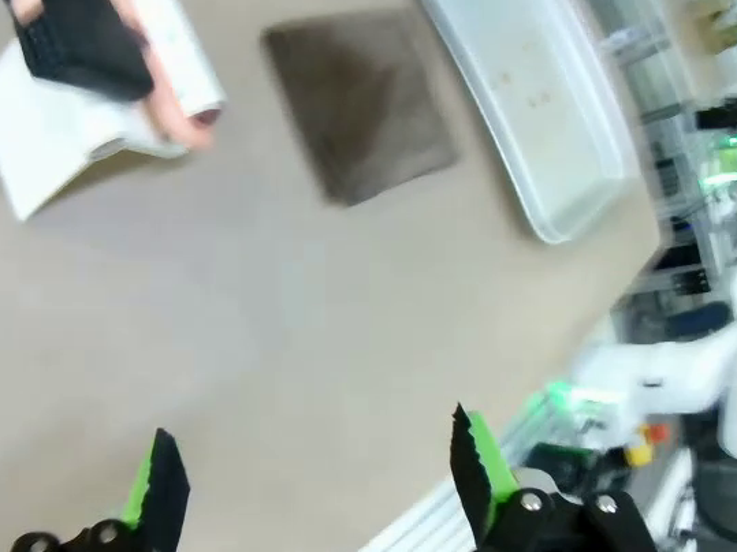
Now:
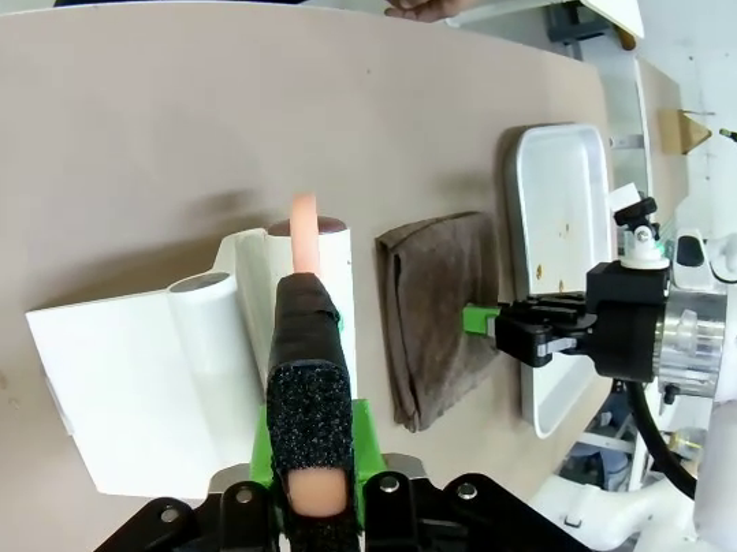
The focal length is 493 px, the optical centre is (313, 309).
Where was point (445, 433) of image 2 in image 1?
[406, 214]
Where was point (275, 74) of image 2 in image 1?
out of view
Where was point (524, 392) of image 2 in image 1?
[513, 194]
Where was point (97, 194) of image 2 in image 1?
hidden
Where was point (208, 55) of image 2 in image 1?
out of view
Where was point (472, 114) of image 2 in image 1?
out of view
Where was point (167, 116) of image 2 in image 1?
out of view
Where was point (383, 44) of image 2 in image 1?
out of view
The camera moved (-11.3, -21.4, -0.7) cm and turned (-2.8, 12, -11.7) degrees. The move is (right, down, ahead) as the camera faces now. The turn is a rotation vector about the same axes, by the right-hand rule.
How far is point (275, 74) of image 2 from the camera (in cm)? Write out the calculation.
Match in image 1: out of view, so can't triangulate
Depth by eye ≈ 28.1 cm
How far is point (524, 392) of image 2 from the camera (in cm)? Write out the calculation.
Match in image 1: (513, 194)
Lens distortion: too large to triangulate
Depth by eye ≈ 54.1 cm
